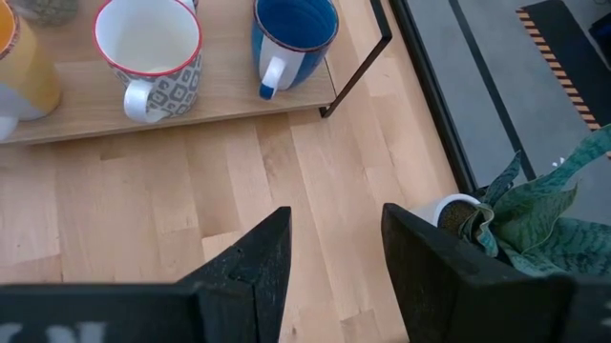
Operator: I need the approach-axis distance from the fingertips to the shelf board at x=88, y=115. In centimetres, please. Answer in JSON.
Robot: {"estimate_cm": 22.0}
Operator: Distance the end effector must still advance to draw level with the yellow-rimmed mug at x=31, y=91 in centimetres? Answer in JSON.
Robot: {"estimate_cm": 18.1}
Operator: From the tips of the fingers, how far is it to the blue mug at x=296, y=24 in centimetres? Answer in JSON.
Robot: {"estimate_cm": 30.0}
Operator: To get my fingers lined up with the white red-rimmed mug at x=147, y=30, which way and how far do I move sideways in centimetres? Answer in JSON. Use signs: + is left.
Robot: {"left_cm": 15.1}
